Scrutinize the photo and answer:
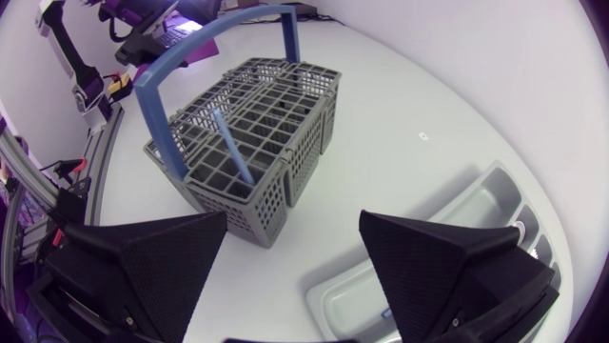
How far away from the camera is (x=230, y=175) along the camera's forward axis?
17.3cm

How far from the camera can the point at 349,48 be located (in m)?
0.624

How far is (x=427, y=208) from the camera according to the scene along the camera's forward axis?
0.263 meters

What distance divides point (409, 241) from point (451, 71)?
0.626m

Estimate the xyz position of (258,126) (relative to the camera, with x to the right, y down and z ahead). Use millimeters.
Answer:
(-36, -33, 203)

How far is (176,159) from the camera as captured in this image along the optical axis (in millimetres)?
152

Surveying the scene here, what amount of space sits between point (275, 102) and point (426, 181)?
25.3cm

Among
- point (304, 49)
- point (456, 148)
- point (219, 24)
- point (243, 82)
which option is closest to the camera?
point (219, 24)

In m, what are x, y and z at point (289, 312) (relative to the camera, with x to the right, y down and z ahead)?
(-0.007, 0.164, 0.193)

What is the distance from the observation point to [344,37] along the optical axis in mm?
695

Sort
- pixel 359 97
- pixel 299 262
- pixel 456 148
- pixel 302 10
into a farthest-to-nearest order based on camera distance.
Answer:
1. pixel 302 10
2. pixel 359 97
3. pixel 456 148
4. pixel 299 262

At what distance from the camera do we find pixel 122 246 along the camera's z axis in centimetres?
4.0

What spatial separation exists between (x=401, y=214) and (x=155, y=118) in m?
0.292

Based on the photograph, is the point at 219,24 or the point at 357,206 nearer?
the point at 219,24

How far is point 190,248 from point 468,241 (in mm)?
96

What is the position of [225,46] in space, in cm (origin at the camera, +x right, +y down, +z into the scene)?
(-25.9, -41.9, 68.5)

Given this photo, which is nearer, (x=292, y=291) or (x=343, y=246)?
(x=292, y=291)

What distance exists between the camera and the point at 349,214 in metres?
0.267

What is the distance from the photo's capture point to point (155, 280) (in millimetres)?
50

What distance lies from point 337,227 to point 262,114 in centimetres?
16.1

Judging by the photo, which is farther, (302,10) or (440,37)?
(302,10)

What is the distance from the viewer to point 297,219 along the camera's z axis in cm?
26.7

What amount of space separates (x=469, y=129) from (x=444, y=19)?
1.045ft
